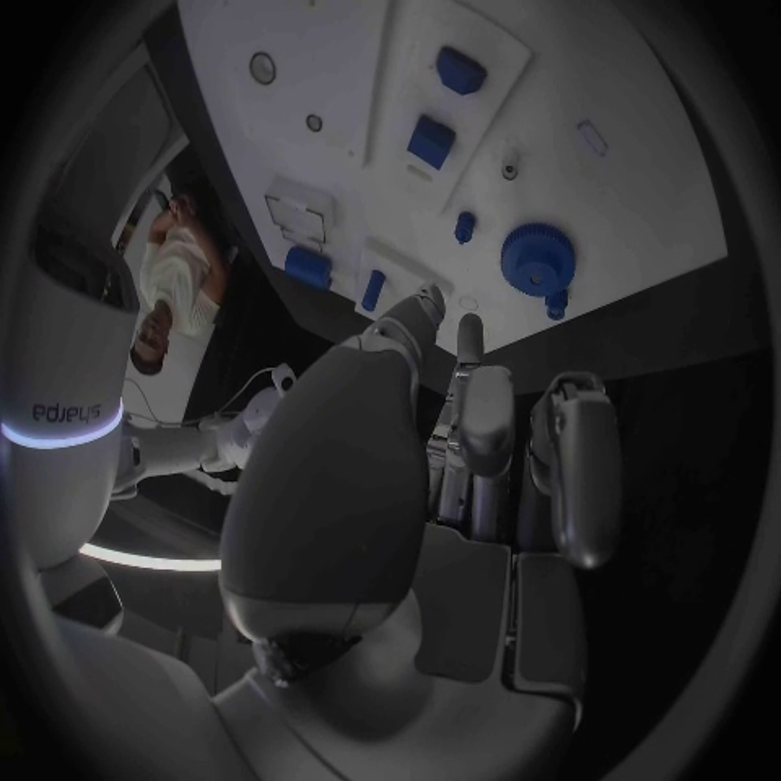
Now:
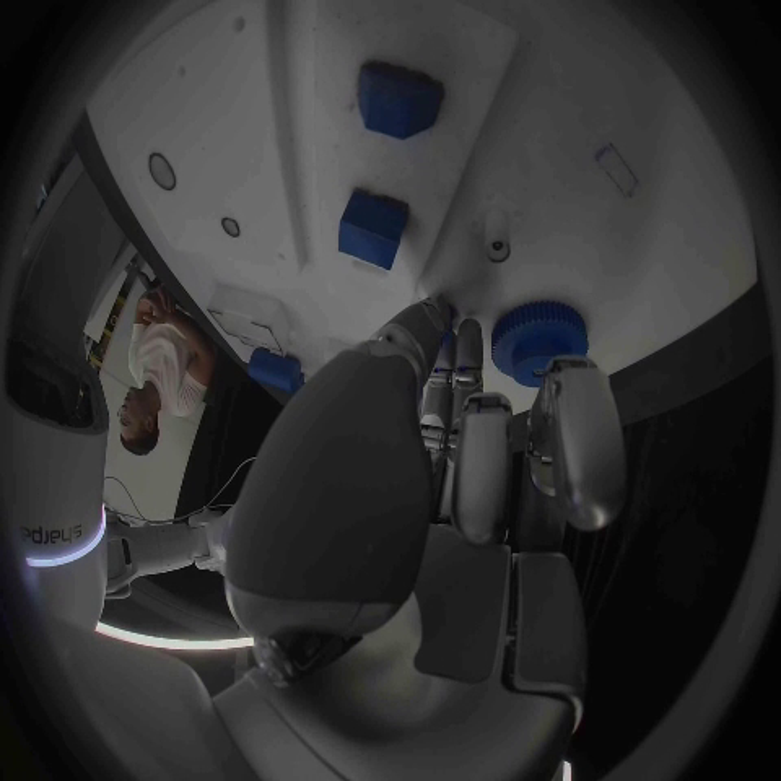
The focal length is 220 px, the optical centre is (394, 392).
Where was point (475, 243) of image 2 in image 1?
[496, 169]
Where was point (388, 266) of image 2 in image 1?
[438, 166]
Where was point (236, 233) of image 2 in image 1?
[317, 128]
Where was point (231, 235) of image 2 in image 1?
[312, 129]
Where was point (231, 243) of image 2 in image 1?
[310, 136]
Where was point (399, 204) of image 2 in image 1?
[449, 131]
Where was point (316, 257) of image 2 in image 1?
[377, 161]
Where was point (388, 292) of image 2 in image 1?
[429, 194]
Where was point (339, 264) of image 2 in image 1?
[396, 166]
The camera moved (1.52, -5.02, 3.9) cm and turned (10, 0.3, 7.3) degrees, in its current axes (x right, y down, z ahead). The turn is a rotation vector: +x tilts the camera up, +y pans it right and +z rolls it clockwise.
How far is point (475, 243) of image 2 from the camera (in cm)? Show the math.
In image 1: (496, 169)
Lens distortion: too large to triangulate
Depth ≈ 8.7 cm
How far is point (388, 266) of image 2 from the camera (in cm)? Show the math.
In image 1: (438, 166)
Lens distortion: too large to triangulate
Depth ≈ 7.8 cm
